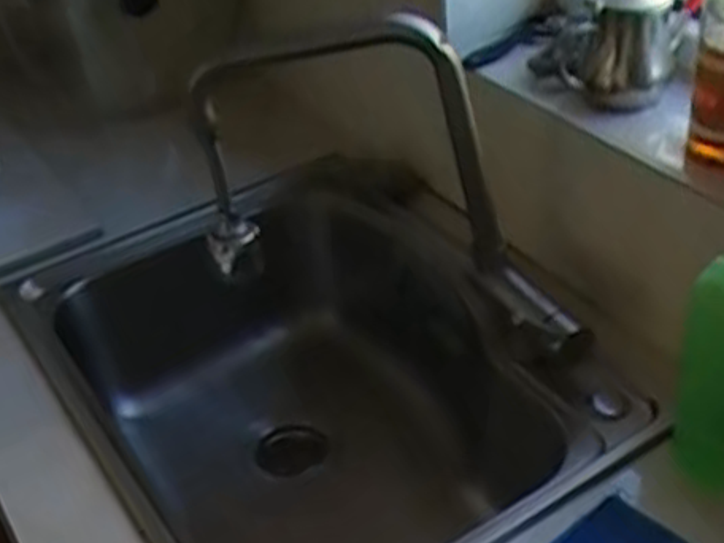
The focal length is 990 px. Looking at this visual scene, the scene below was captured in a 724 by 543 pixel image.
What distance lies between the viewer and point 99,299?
1271 millimetres

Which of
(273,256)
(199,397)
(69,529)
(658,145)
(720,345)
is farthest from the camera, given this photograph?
(273,256)

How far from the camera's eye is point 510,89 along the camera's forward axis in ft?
3.264

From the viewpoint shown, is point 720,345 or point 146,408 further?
point 146,408

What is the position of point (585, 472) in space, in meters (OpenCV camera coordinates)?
(0.184, 0.166, 0.810)

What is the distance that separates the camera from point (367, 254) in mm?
1222

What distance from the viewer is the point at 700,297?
729mm

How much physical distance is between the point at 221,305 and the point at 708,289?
811 millimetres

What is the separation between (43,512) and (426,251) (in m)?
0.575

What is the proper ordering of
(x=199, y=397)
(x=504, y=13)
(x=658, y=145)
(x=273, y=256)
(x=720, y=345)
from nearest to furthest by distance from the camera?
(x=720, y=345) < (x=658, y=145) < (x=504, y=13) < (x=199, y=397) < (x=273, y=256)

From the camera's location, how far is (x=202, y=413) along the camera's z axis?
120.4 cm

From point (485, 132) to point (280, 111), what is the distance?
9.36 inches

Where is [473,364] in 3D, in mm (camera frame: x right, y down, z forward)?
(121, 101, 1073)

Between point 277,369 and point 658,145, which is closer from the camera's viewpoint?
point 658,145

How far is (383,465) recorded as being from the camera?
1.047 m

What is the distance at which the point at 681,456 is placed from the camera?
790 millimetres

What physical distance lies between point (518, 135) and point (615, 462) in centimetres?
36.4

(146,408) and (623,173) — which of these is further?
(146,408)

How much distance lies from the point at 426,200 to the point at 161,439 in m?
0.426

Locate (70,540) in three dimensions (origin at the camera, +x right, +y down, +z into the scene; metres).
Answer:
(-0.236, 0.219, 0.812)

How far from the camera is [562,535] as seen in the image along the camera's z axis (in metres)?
0.758

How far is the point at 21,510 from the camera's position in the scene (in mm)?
844

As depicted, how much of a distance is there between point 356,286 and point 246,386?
0.601ft
